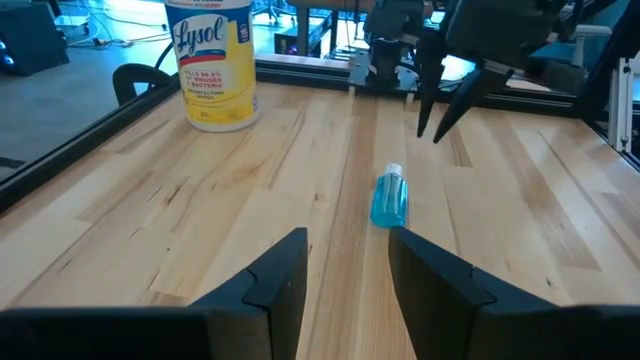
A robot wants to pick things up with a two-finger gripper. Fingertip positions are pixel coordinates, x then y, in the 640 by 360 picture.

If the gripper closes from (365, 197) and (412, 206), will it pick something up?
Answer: Yes

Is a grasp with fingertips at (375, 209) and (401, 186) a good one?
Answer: No

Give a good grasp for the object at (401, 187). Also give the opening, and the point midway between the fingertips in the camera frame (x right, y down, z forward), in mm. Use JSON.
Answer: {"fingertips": [[364, 192], [414, 201]], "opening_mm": 56, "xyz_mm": [75, 16, 361]}

